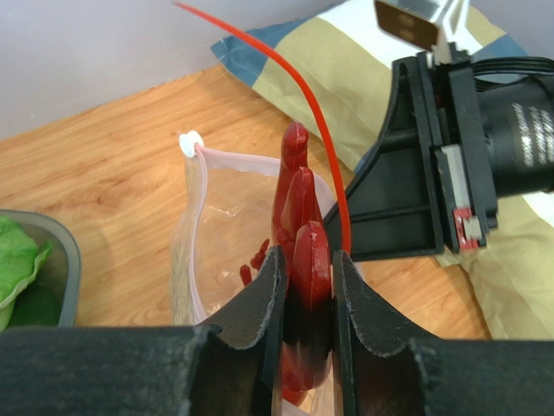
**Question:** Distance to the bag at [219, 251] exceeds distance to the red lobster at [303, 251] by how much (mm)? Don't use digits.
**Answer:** One hundred fifty-three millimetres.

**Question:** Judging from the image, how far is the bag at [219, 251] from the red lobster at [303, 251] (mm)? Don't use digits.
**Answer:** One hundred sixty-one millimetres.

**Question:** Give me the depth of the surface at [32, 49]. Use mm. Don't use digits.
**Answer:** Four hundred ninety-two millimetres.

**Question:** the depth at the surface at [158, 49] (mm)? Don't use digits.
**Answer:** Five hundred seventy-six millimetres.

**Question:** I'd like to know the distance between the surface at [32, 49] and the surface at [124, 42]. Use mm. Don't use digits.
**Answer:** One hundred eight millimetres.

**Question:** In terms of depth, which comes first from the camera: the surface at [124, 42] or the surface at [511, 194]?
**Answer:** The surface at [511, 194].

